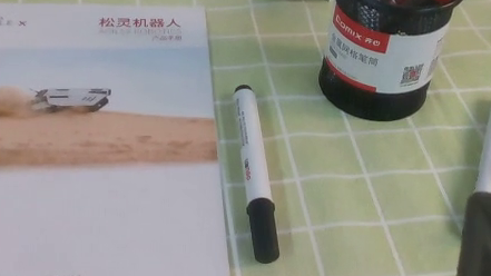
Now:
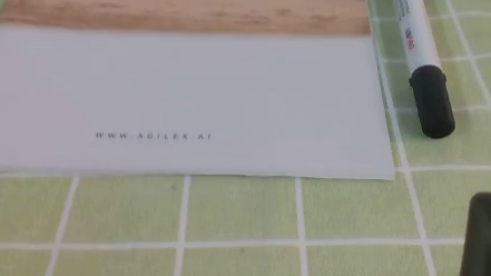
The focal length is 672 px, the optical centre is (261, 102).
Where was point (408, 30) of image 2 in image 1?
[246, 161]
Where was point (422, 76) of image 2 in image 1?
[256, 207]
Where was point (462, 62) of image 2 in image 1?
[290, 185]
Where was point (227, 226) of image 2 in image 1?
out of view
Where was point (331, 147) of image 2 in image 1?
out of view
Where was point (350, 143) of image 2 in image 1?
[197, 273]
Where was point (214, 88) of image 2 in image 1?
[83, 226]
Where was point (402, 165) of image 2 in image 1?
out of view
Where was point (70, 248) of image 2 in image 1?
out of view
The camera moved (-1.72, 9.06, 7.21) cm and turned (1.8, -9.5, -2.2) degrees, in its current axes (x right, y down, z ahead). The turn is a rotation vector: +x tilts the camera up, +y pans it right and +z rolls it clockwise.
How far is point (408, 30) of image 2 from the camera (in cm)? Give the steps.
Match in image 1: (246, 161)
Lens distortion: small
Without the rotation = (246, 161) rotated by (-1.8, 9.5, 2.2) degrees = (355, 185)
Shift in y = 185 - 30 = 155 px
Pixels from centre = 185 - 102 = 83 px
Depth = (focal length * move down - pixels from centre * move ahead) / shift = (672 * 9.06 - 83 * 7.21) / 155 = (6088.32 - 598.43) / 155 = 5489.89 / 155 = 35.4 cm
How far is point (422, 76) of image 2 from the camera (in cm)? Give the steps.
Match in image 1: (256, 207)
Lens distortion: small
Without the rotation = (256, 207) rotated by (-1.8, 9.5, 2.2) degrees = (364, 232)
Shift in y = 232 - 76 = 156 px
Pixels from centre = 232 - 102 = 130 px
Depth = (focal length * move down - pixels from centre * move ahead) / shift = (672 * 9.06 - 130 * 7.21) / 156 = (6088.32 - 937.3) / 156 = 5151.02 / 156 = 33.0 cm
